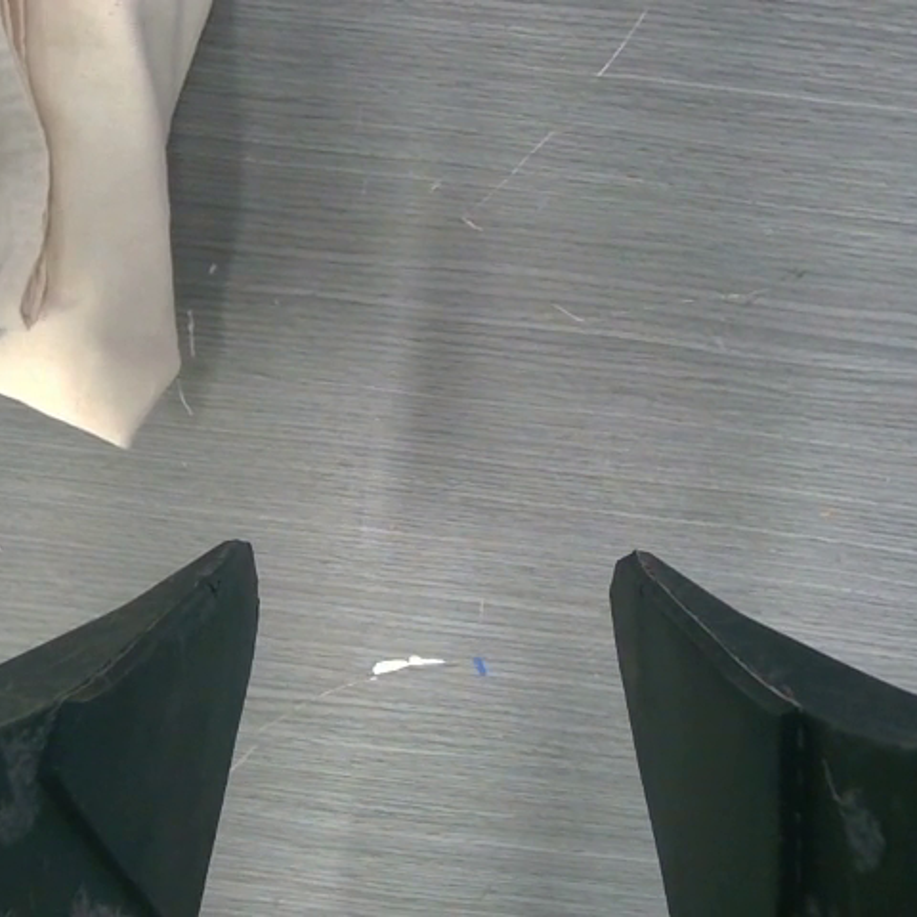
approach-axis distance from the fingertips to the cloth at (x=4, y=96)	13.3 centimetres
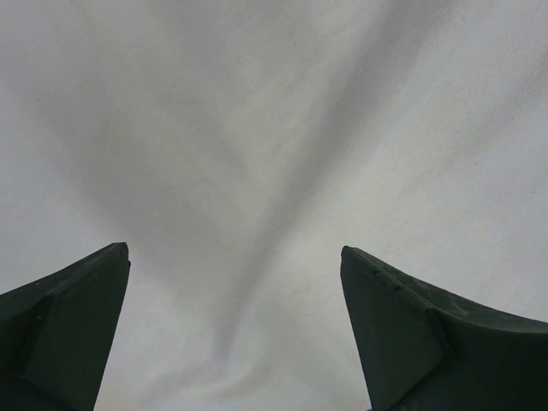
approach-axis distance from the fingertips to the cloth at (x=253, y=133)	8.2 centimetres
